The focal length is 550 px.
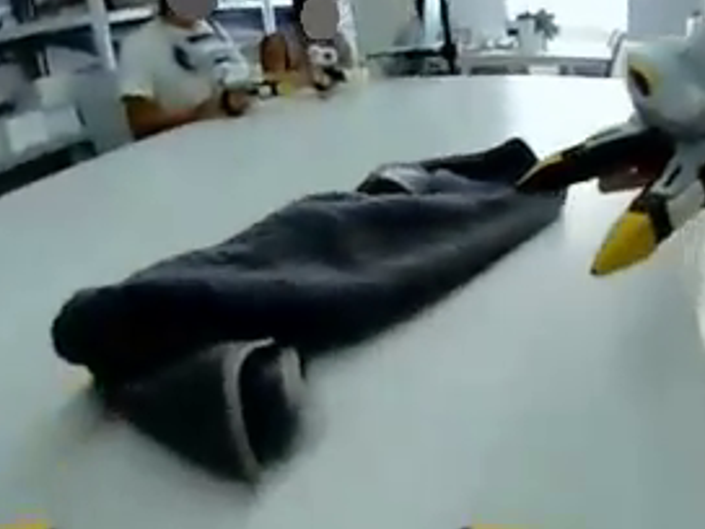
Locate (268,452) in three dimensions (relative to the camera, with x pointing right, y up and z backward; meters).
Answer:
(-0.043, -0.099, -0.273)

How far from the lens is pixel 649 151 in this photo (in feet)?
1.220

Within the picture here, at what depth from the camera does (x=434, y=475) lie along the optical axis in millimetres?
249

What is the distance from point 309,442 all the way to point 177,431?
3.05 inches

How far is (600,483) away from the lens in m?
0.228

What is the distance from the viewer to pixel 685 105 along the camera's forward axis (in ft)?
1.068

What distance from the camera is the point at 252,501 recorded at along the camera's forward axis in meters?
0.243

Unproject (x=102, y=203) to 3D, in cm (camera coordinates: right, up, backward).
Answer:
(-36.8, 9.3, -74.4)

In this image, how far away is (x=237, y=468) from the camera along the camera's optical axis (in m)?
0.265

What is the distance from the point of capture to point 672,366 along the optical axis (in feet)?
0.956

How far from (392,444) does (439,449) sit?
0.025m

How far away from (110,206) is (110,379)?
1.534 ft

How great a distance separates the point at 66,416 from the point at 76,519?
0.097m

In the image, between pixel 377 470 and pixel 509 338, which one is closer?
pixel 377 470

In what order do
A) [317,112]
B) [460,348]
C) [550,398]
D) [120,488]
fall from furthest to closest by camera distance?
1. [317,112]
2. [460,348]
3. [550,398]
4. [120,488]

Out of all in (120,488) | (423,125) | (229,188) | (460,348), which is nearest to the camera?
(120,488)

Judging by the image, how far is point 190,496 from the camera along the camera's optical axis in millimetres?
248

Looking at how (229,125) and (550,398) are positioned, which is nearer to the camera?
(550,398)

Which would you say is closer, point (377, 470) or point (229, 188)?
point (377, 470)

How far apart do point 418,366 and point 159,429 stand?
160mm

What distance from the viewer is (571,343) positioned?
0.329 metres

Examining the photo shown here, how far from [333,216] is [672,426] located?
0.880ft

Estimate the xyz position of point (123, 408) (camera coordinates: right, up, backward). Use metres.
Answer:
(-0.142, -0.090, -0.311)
